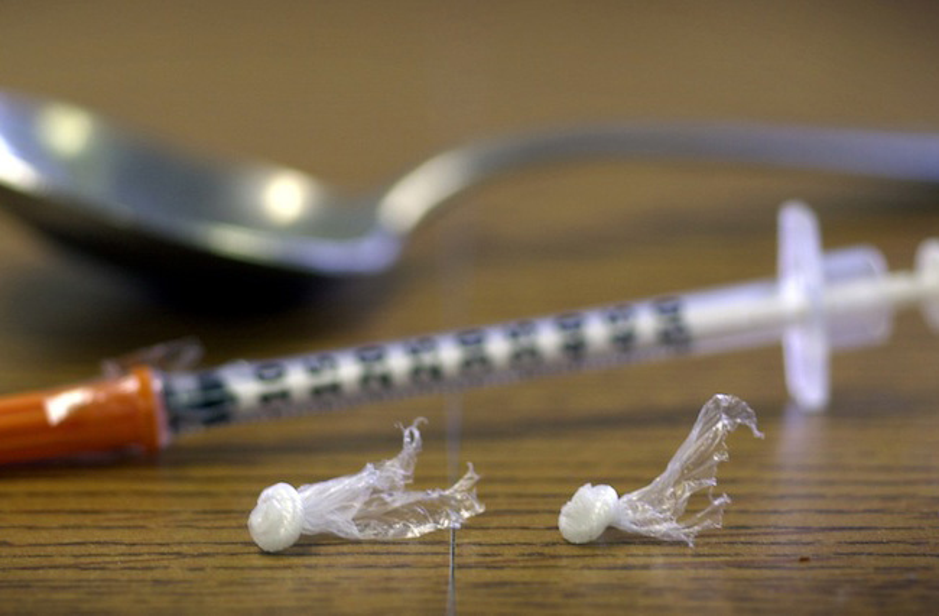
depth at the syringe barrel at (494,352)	199 mm.
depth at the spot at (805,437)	189 mm.
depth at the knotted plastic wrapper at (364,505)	172 mm.
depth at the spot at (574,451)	186 mm.
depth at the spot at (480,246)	249 mm.
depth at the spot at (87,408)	182 mm.
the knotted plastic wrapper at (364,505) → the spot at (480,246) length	82 mm.
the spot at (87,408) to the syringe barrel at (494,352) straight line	45 mm.
